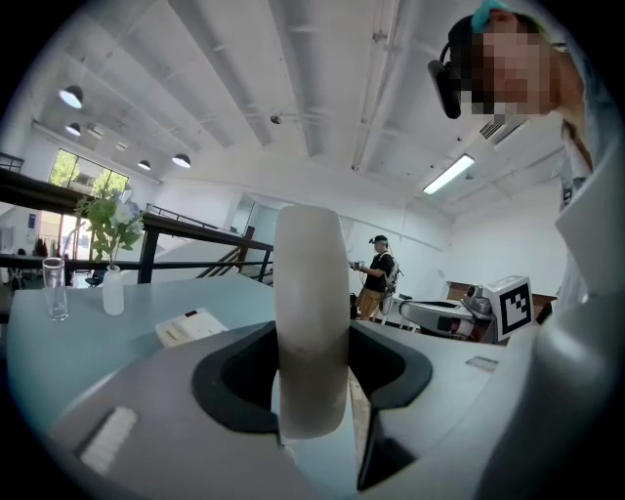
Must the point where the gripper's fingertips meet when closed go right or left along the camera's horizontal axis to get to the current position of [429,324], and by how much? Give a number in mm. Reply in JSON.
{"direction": "right", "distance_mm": 157}

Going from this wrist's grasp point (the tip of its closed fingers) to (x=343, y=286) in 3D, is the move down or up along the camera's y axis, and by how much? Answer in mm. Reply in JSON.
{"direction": "up", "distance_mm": 27}

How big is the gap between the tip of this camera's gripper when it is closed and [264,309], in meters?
0.641

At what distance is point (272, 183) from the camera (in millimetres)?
3581

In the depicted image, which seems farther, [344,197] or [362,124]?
[344,197]

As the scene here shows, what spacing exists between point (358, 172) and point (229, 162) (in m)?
3.732

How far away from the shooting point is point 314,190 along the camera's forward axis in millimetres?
3438

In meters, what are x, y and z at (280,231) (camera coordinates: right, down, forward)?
(-0.023, -0.013, 0.108)

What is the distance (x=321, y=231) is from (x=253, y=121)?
420.5 centimetres

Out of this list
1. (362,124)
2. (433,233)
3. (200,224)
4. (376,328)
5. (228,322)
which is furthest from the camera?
(200,224)

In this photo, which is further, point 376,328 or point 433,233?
point 433,233

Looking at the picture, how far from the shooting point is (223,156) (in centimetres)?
380.6

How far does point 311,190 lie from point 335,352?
3.672m

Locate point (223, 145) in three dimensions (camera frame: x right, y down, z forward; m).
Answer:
(-2.695, -3.179, 3.553)

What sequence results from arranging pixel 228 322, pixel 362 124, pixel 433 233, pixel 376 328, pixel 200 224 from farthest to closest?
pixel 200 224
pixel 433 233
pixel 362 124
pixel 228 322
pixel 376 328

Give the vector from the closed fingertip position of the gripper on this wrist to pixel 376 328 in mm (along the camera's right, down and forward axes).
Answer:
(37, 2, -19)

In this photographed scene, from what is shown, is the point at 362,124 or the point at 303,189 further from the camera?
the point at 303,189

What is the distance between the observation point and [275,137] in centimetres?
328.6

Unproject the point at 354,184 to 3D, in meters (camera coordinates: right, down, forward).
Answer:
(1.023, -1.573, 3.327)

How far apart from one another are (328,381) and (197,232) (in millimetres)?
925

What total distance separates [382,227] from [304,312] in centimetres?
352.7

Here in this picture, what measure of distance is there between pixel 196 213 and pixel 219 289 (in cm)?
459.4

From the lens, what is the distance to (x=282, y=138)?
3.239 meters

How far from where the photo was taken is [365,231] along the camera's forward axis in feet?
12.198

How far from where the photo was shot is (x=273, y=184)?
3.576 m

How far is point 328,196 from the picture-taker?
3387 millimetres

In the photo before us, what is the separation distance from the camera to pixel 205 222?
3782mm
